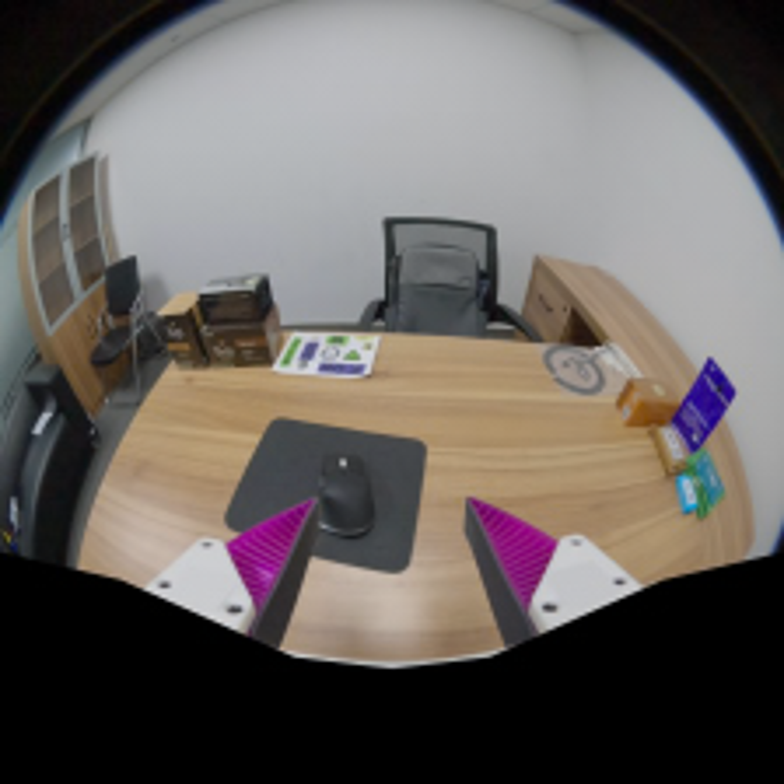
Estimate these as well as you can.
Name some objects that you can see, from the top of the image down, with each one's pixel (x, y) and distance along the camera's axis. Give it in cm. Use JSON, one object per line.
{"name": "black mesh office chair", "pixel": [439, 271], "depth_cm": 94.2}
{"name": "black box", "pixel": [246, 295], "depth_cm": 47.9}
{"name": "brown cardboard box", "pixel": [183, 320], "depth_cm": 48.5}
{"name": "brown cardboard box", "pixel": [239, 344], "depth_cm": 54.5}
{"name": "brown cardboard box", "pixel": [645, 400], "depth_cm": 43.2}
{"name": "black mouse pad", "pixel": [285, 470], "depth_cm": 41.7}
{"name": "black computer mouse", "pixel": [344, 488], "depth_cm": 35.8}

